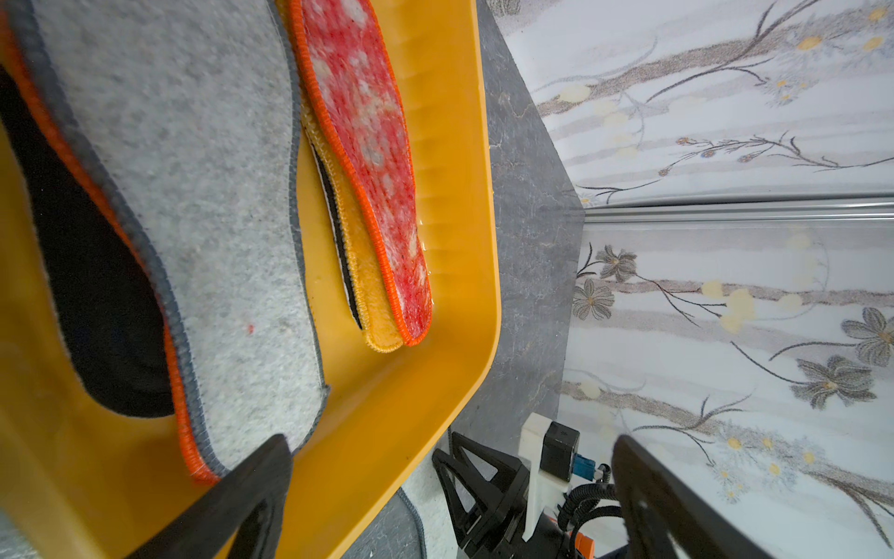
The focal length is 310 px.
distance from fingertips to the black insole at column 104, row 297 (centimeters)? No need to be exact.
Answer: Estimated at 15 cm.
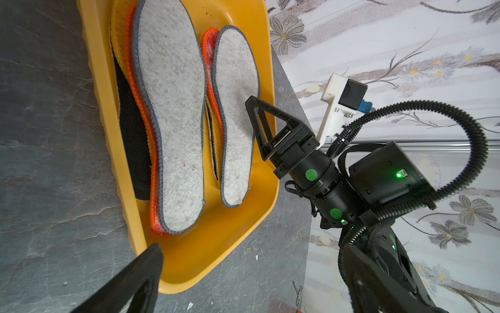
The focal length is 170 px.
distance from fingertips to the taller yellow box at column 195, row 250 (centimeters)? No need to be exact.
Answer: Estimated at 15 cm.
